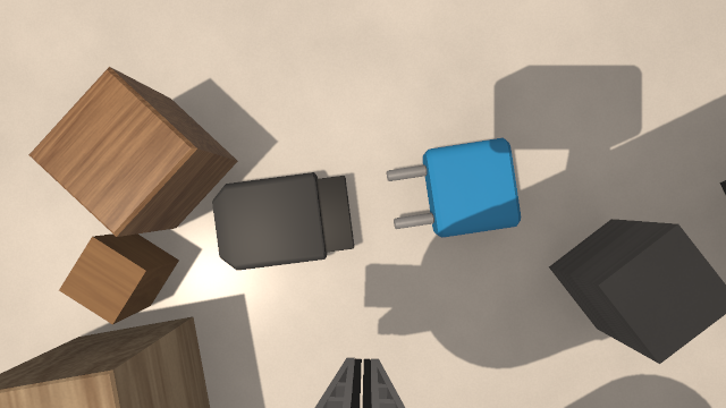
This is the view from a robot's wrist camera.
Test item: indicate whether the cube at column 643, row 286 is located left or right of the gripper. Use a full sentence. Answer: With respect to the fingers, the cube at column 643, row 286 is located on the right.
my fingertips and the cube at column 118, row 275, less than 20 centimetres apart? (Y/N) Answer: Y
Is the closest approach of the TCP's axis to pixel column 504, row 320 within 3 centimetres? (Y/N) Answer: N
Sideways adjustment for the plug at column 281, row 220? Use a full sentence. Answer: The lateral move that lines the hand up with the plug at column 281, row 220 is 3.2 centimetres to the left.
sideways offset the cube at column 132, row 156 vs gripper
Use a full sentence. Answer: With respect to the gripper tips, the lateral displacement of the cube at column 132, row 156 is 7.2 centimetres to the left.
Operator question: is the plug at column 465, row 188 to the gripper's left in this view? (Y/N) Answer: N
